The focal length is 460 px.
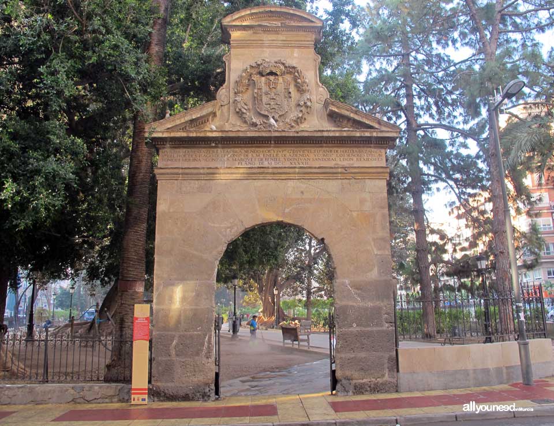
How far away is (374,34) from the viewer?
22812 mm

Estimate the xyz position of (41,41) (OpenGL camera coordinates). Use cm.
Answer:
(-487, 354, -962)

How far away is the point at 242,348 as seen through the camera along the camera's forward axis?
22.2 meters

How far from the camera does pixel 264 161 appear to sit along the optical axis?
34.9 ft

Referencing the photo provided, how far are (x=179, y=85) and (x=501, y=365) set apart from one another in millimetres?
12151

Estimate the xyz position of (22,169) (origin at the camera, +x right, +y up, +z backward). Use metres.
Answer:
(-5.07, 0.87, -9.23)

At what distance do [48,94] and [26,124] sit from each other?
79 cm

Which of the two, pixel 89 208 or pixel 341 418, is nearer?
pixel 341 418

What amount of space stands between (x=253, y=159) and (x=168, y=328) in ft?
13.6

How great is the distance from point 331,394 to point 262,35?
841cm

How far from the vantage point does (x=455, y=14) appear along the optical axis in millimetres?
21188

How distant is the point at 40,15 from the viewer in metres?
9.80

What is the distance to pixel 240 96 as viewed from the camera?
1089cm

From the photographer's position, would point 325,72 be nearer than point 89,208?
No

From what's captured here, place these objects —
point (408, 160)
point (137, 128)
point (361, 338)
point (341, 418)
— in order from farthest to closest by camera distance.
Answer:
1. point (408, 160)
2. point (137, 128)
3. point (361, 338)
4. point (341, 418)

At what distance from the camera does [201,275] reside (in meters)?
10.1

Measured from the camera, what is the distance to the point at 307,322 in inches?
887

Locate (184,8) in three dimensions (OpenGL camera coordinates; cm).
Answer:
(-300, 663, -1511)

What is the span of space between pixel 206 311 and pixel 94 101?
6.38m

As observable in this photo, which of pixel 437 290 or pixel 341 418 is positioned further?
pixel 437 290

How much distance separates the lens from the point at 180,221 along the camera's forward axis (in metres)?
10.3

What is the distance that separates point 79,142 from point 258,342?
18.1 m

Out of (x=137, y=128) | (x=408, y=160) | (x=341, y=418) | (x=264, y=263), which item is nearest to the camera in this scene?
(x=341, y=418)
